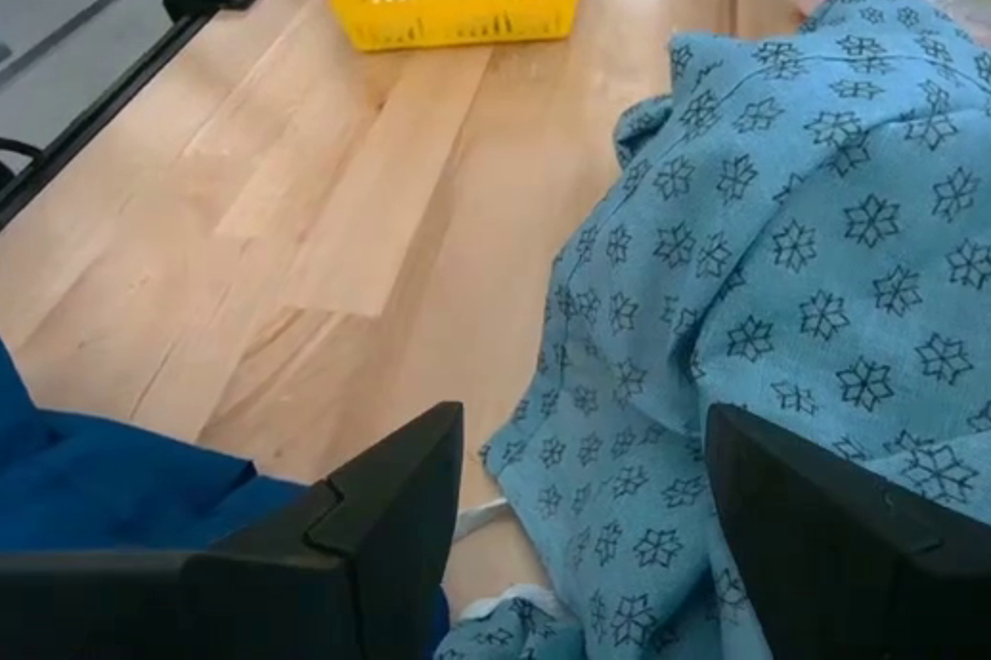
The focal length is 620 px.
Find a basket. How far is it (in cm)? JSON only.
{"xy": [400, 8], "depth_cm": 33.4}
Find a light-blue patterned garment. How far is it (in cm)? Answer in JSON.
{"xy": [856, 264], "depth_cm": 11.0}
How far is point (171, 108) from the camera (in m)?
0.34
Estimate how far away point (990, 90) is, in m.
0.12
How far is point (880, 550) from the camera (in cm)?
6.2
